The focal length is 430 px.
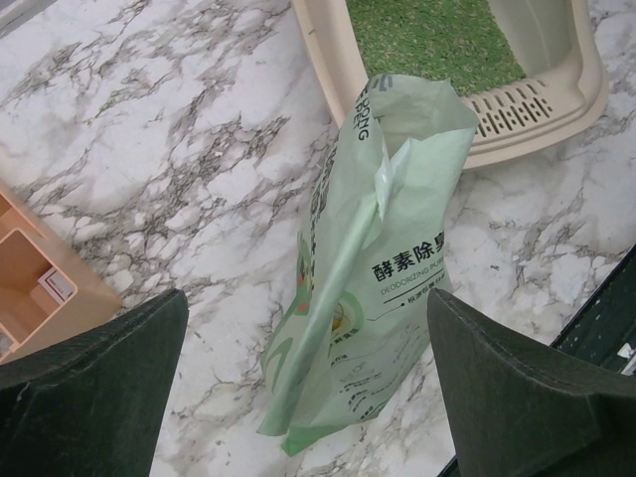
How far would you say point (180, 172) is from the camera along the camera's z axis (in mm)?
487

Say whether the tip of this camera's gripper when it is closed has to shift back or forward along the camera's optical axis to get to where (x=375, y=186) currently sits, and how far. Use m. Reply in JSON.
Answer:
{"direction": "forward", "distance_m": 0.078}

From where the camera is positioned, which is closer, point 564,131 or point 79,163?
point 564,131

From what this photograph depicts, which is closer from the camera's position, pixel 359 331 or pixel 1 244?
pixel 359 331

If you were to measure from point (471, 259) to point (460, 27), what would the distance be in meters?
0.29

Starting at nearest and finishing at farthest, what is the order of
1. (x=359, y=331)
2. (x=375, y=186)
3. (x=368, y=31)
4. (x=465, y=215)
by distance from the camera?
(x=375, y=186), (x=359, y=331), (x=465, y=215), (x=368, y=31)

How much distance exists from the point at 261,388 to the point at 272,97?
326 mm

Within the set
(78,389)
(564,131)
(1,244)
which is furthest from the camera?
(564,131)

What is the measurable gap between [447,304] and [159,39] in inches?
21.27

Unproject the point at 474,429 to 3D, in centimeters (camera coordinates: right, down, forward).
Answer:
(3.8, 4.6, 10.3)

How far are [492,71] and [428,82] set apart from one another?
0.890 feet

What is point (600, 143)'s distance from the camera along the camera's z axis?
49.5 centimetres

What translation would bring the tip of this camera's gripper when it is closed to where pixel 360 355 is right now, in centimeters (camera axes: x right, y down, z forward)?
(3.2, 5.6, 13.0)

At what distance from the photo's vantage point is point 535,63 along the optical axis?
50.0 centimetres

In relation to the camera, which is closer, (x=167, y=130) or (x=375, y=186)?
(x=375, y=186)

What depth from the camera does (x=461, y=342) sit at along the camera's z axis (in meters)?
0.11

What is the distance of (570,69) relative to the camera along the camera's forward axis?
411 mm

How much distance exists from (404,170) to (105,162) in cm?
38.5

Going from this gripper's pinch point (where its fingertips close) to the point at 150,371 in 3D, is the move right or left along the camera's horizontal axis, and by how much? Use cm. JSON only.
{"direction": "left", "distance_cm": 4.1}

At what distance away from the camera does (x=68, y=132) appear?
50.1 cm

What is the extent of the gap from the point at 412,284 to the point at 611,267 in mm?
324

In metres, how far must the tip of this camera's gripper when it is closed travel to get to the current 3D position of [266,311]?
0.30

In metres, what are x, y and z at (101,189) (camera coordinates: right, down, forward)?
(-0.240, -0.054, 0.482)

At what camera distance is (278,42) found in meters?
0.53

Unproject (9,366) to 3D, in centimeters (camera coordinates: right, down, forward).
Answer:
(-5.9, 2.4, 8.2)

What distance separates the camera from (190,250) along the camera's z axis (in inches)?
18.21

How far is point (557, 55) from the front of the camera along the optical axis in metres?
0.46
